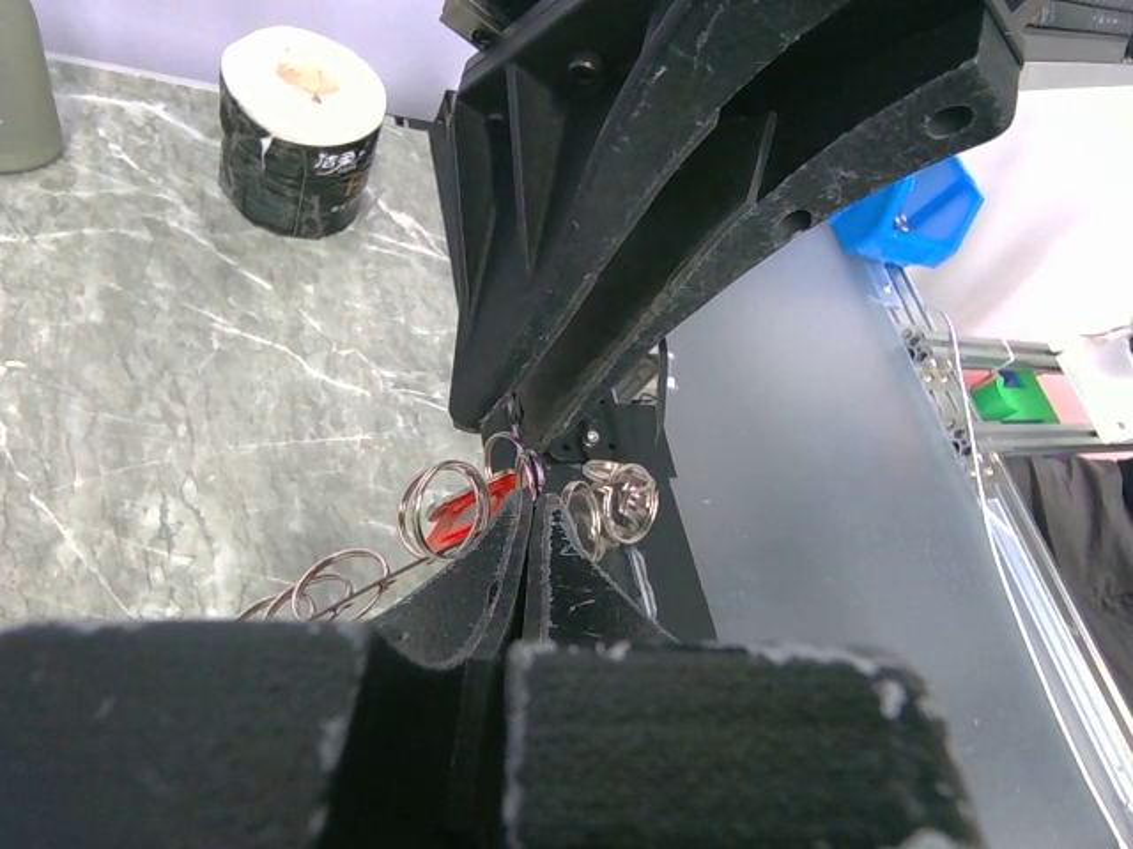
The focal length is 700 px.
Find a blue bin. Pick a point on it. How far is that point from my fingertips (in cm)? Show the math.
Where the fingertips would meet: pixel (536, 511), depth ≈ 14.9 cm
Blue bin: pixel (917, 220), depth ≈ 85.0 cm
Ahead = object depth − fingertip depth = 85.0 − 14.9 = 70.1 cm
Right of the fingertips ≈ 44.3 cm
Down from the fingertips ≈ -27.6 cm
Distance = √(ahead² + right² + down²) = √(70.1² + 44.3² + (-27.6)²) = 87.4 cm
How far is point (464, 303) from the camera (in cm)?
16.0
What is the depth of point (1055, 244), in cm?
128.1
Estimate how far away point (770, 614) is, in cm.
53.8
